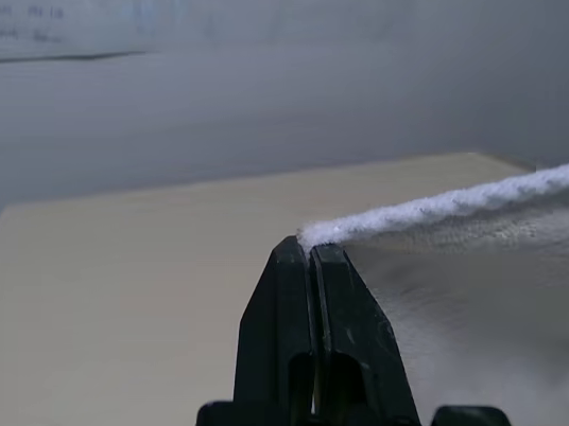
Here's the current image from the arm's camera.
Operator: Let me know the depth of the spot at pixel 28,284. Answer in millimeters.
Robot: Roughly 605 mm
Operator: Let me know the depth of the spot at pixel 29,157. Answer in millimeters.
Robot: Roughly 1175 mm
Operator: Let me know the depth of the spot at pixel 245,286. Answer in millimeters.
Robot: Roughly 608 mm
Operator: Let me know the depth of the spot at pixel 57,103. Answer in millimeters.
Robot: Roughly 1144 mm
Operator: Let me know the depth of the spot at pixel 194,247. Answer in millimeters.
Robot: Roughly 708 mm
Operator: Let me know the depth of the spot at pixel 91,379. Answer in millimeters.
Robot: Roughly 449 mm
